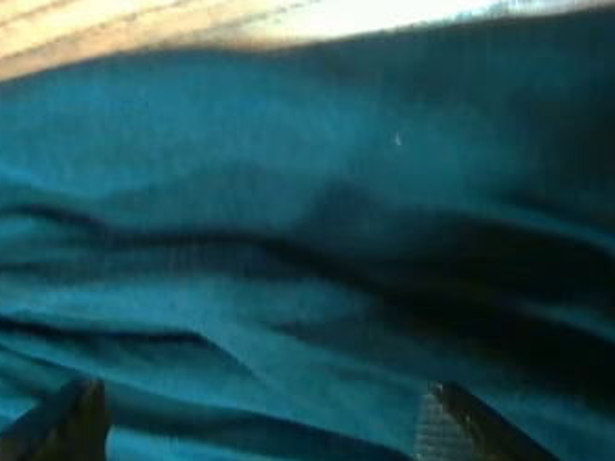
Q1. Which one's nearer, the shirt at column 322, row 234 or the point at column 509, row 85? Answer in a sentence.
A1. The nearer one is the point at column 509, row 85.

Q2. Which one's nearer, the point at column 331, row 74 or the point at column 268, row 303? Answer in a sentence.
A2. The nearer one is the point at column 331, row 74.

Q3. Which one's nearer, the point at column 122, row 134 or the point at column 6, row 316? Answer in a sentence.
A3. The nearer one is the point at column 122, row 134.

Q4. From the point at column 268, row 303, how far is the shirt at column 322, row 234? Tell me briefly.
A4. approx 2.2 cm

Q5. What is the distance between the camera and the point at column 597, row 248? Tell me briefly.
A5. Roughly 12.9 cm.

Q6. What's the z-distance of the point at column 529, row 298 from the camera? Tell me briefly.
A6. 13.8 cm.

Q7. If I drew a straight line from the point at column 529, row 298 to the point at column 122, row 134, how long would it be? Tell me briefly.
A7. About 10.8 cm apart.

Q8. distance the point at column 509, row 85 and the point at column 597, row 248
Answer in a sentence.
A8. My estimate is 3.9 cm.

